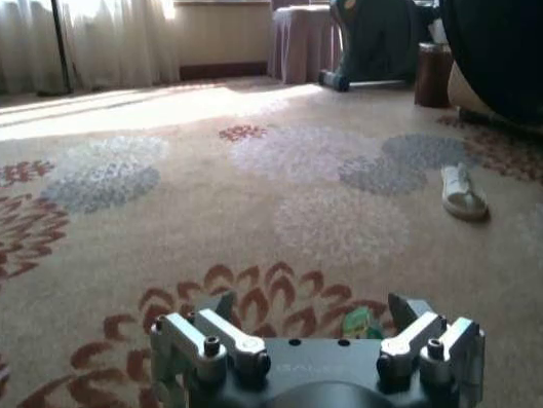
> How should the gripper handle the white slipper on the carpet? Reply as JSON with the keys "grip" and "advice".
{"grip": "gentle", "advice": "Pinch the slipper by its upper strap or side edge and lift it slowly, since it is likely soft and can bend."}
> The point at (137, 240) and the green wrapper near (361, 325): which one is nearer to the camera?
green wrapper near (361, 325)
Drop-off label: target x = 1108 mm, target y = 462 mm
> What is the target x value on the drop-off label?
The target x value is 1108 mm.
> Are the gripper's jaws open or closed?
They are open.
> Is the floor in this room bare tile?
No, it is patterned carpet.
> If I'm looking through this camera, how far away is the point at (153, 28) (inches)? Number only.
105.4
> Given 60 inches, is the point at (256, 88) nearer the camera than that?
No.
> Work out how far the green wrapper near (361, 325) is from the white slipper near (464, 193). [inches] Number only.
20.9
